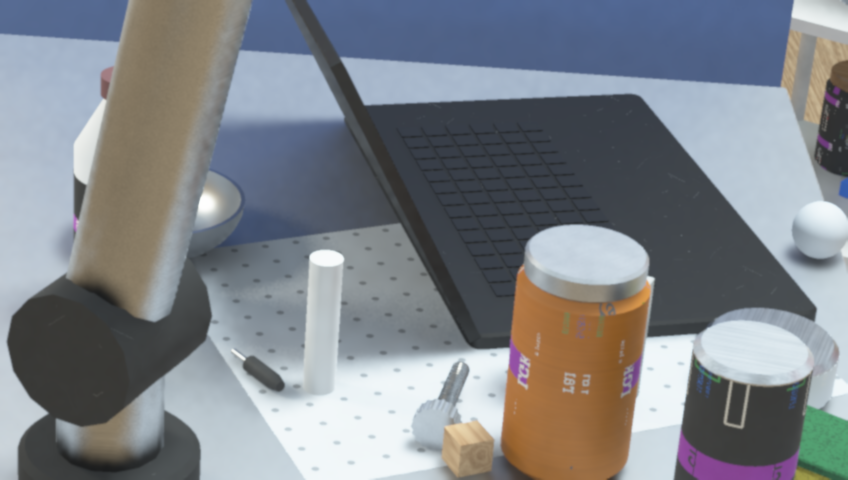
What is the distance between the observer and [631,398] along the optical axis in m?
1.32

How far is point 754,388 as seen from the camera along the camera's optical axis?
1.22 metres

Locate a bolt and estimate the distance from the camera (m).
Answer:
(440, 409), 1.344 m

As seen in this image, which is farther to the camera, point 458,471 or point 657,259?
point 657,259

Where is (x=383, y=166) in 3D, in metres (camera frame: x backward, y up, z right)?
(-1.383, 0.044, -0.024)

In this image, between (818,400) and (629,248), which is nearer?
(629,248)

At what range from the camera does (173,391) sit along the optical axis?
1.40 m

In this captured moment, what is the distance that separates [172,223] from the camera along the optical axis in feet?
3.86

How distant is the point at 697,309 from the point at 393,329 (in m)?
0.20

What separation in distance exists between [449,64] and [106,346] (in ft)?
2.69

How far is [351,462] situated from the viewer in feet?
4.39

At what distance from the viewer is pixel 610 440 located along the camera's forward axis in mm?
1320

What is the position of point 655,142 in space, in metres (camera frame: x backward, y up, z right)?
(-1.741, 0.074, 0.176)

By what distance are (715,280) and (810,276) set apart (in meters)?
0.08

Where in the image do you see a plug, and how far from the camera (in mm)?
[260,371], 1405 mm

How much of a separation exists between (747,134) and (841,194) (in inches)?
33.09

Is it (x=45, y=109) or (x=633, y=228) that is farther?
(x=45, y=109)

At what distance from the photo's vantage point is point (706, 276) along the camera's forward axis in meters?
1.55

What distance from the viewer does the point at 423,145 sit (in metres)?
1.70
